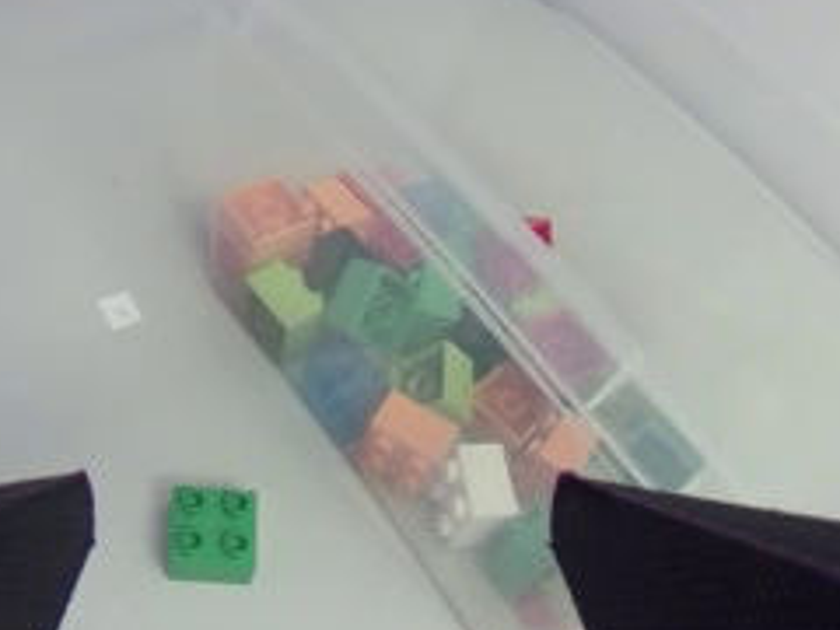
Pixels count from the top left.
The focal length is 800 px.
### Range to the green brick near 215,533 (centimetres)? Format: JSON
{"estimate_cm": 27.5}

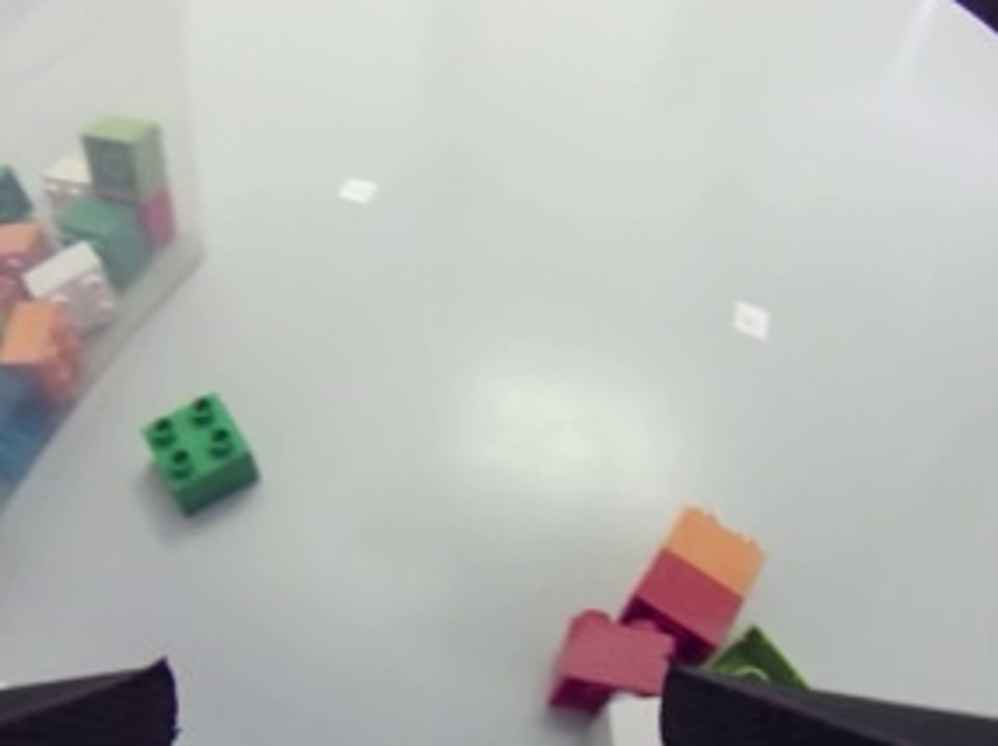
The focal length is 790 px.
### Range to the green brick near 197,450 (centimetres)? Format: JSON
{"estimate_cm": 27.1}

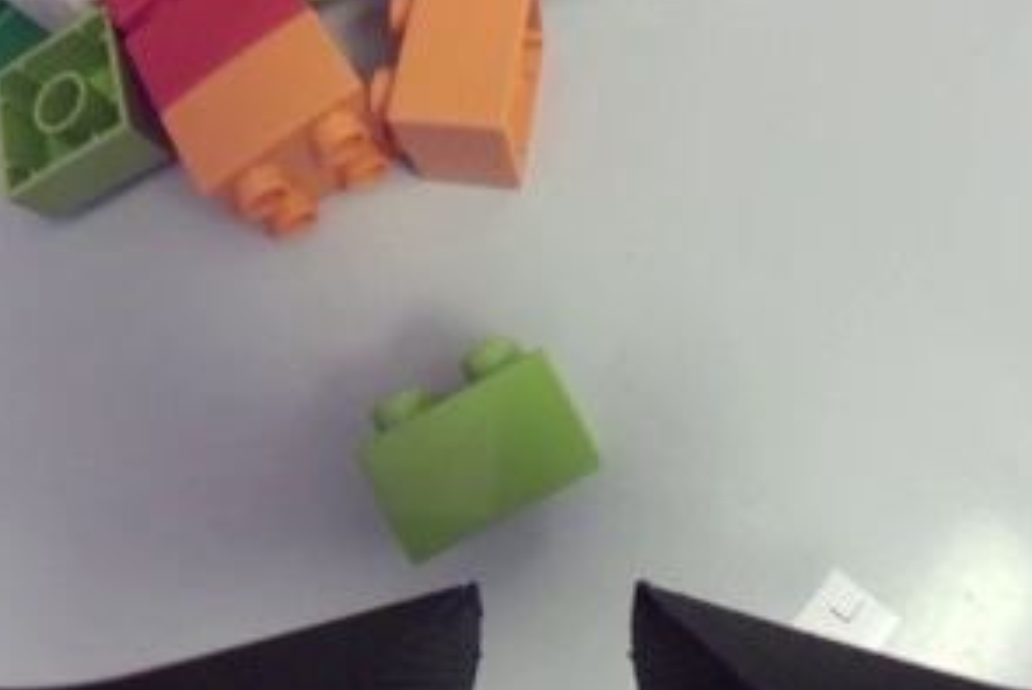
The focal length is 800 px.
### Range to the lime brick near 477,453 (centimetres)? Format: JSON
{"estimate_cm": 11.2}

